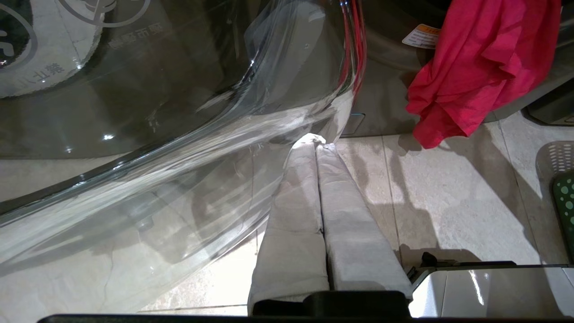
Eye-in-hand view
[INFO] depth to the spot at pixel (x=522, y=82) (m): 0.493
[INFO] the spot at pixel (x=461, y=244) distance from viewpoint (m): 0.707
[INFO] estimated depth of the spot at pixel (x=502, y=175) (m): 0.766
[INFO] point-to-point distance the spot at pixel (x=461, y=244)–the spot at pixel (x=502, y=175) (m): 0.231
[INFO] nearest to cam (the spot at pixel (x=518, y=25)|the spot at pixel (x=449, y=221)): spot at pixel (x=518, y=25)
